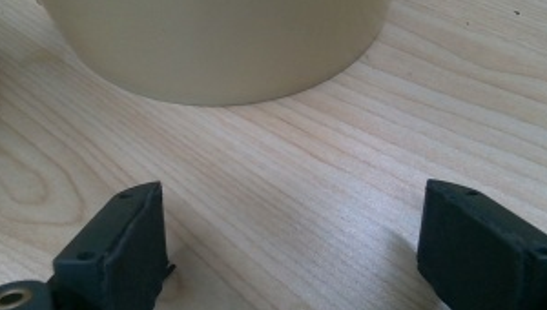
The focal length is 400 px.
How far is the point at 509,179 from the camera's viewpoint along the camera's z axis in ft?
0.395

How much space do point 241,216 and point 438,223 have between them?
0.052 meters

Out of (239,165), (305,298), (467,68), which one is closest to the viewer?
(305,298)

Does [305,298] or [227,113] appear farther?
[227,113]

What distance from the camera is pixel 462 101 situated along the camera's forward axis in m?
0.137

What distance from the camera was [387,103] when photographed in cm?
13.6

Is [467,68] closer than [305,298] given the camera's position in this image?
No

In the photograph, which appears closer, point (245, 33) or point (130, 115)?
point (245, 33)

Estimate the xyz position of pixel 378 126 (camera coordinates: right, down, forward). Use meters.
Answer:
(0.034, -0.009, 0.130)

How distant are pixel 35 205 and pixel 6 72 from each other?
59 millimetres

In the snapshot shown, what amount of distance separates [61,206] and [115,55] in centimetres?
4.9

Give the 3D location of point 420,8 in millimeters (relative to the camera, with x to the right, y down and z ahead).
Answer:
(58, -58, 164)

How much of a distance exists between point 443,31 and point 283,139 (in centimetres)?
8.1

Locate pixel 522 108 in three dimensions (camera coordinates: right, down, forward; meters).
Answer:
(0.083, -0.015, 0.136)

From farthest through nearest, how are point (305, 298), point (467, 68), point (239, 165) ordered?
1. point (467, 68)
2. point (239, 165)
3. point (305, 298)

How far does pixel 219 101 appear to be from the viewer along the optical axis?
0.428ft

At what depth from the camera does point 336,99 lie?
0.136 m

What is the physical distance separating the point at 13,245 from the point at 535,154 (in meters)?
0.156

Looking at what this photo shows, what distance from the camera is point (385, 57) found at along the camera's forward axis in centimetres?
14.8

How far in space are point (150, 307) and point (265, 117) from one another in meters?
0.072

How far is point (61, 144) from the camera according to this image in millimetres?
123

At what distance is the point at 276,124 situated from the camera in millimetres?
130

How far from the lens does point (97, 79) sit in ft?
0.455
